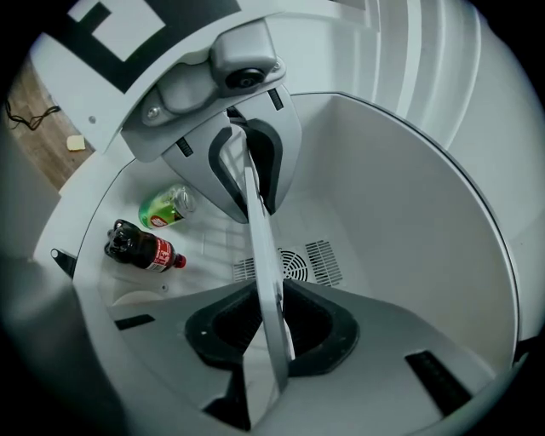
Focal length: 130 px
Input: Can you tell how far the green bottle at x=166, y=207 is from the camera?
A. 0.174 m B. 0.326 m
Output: A.
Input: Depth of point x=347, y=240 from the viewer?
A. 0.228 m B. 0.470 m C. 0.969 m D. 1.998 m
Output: A.
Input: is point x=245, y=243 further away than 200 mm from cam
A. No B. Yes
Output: B.
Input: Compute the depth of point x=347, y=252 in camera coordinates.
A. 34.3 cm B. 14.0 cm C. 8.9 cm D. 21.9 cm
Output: D.
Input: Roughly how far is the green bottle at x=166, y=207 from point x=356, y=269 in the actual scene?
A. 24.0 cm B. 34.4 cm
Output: B.
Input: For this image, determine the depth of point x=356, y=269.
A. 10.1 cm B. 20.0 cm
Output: B.
